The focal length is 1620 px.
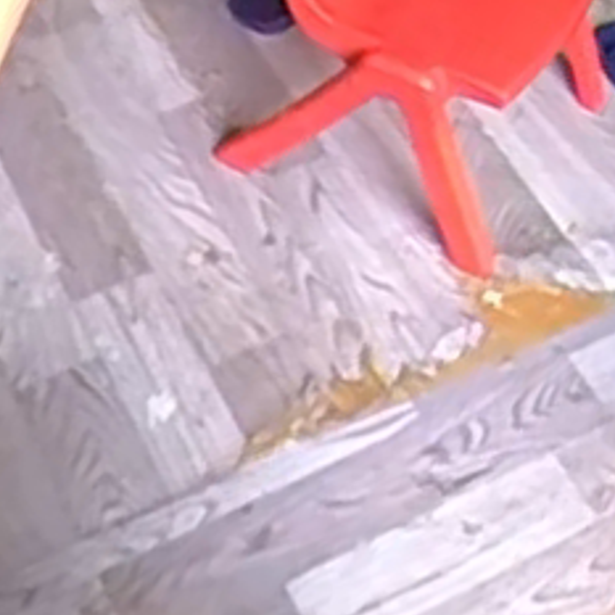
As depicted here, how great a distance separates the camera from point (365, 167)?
68.88 inches

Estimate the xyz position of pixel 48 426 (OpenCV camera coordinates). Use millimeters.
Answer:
(-249, 113, 1623)

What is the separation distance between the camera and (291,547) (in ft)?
5.002

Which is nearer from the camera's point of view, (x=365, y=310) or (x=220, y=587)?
(x=220, y=587)

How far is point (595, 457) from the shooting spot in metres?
1.553

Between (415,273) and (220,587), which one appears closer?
(220,587)

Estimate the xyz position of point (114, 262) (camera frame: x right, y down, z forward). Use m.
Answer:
(-0.199, -0.048, 1.716)

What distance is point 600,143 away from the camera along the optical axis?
5.785ft

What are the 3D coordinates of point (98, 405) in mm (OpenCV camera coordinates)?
(-202, 93, 1631)

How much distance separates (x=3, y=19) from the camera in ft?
1.159

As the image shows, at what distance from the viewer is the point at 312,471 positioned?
5.129 feet

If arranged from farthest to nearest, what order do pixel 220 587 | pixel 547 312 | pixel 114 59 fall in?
pixel 114 59
pixel 547 312
pixel 220 587

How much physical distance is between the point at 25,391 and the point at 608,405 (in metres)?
0.572

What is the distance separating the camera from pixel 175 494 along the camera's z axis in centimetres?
156.6

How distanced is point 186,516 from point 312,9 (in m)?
0.500

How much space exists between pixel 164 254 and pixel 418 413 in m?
0.326

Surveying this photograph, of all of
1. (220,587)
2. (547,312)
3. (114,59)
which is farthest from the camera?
(114,59)

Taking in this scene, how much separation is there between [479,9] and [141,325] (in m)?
0.469

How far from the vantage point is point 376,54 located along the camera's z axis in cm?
154.7

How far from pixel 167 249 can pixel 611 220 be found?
0.475 metres

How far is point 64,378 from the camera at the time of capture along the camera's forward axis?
1.649 metres

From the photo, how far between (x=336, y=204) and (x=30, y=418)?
1.263 feet
